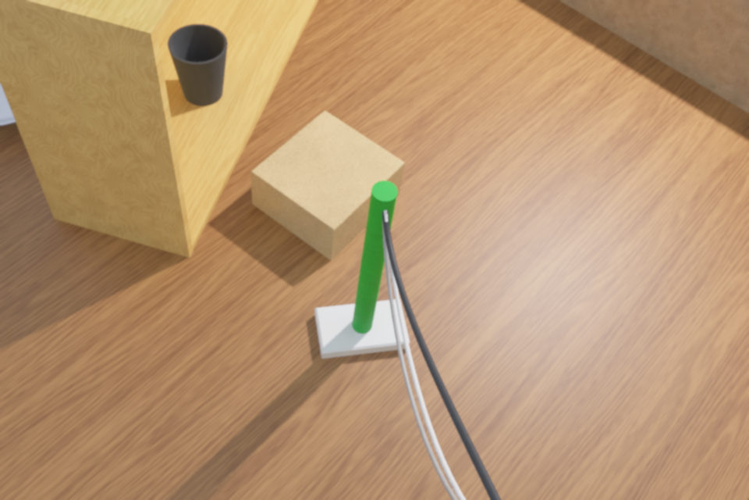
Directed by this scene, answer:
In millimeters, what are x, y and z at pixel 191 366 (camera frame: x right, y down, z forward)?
(-182, 116, 791)

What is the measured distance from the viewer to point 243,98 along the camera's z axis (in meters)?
0.990

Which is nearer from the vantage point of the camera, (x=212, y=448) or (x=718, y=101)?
(x=212, y=448)

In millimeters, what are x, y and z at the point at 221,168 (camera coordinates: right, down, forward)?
(-178, -95, 924)

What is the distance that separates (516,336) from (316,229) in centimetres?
24.1

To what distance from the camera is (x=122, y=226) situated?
33.37 inches

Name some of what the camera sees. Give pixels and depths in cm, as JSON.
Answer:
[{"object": "box", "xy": [324, 183], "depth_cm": 86.3}]

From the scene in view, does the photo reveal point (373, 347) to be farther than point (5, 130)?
No

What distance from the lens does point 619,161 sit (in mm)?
1003

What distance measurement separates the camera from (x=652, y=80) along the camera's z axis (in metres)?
1.094

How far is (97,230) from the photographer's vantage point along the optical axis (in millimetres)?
868

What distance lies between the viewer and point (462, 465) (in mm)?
760

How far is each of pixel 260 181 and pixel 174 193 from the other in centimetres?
11.7

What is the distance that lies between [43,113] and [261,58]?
1.201 feet

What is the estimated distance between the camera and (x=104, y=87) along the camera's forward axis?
674 mm

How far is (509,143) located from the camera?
3.288 feet

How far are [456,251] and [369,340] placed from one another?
162 mm

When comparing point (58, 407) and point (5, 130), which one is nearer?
point (58, 407)
